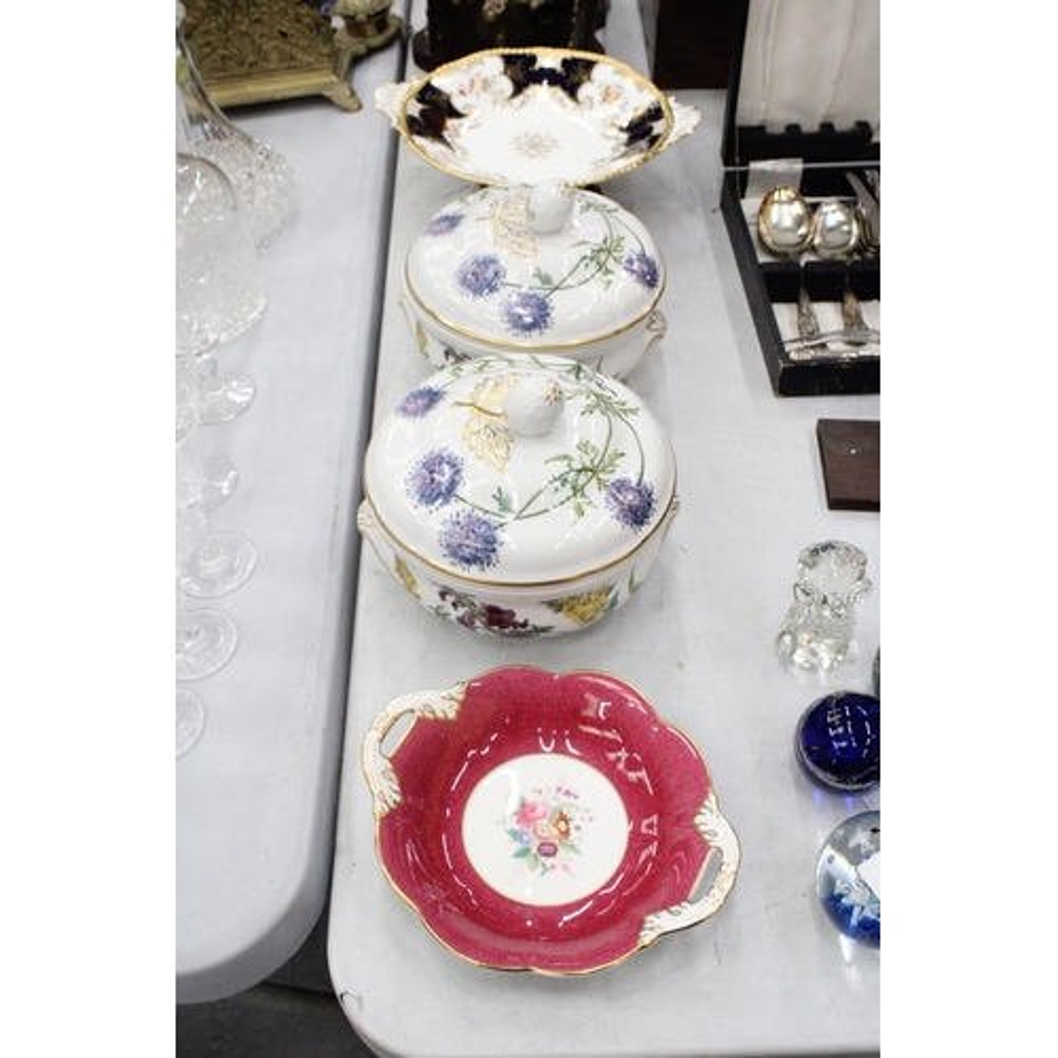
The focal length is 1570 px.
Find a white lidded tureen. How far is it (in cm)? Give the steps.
Pixel: (519, 494)
Edge pixels: (367, 494), (676, 494)
Apparent span = 676 − 367 = 309 px
Physical span ≈ 21.7 cm
Distance = focal length × physical span ÷ apparent span = 1570 × 21.7 ÷ 309 = 110.3 cm
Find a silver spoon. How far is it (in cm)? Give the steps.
Pixel: (790, 242)
Edge pixels: (779, 187), (811, 337)
Apparent span = √((811 − 779)² + (337 − 187)²) = 153 px
Physical span ≈ 14.4 cm
Distance = focal length × physical span ÷ apparent span = 1570 × 14.4 ÷ 153 = 147.8 cm
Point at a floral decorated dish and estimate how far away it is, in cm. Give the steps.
Pixel: (544, 819)
Edge pixels: (362, 764), (735, 879)
Apparent span = √((735 − 362)² + (879 − 764)²) = 390 px
Physical span ≈ 26.7 cm
Distance = focal length × physical span ÷ apparent span = 1570 × 26.7 ÷ 390 = 107.5 cm
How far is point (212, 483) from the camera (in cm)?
130.5
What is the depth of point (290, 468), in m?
1.32
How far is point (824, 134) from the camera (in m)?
1.55
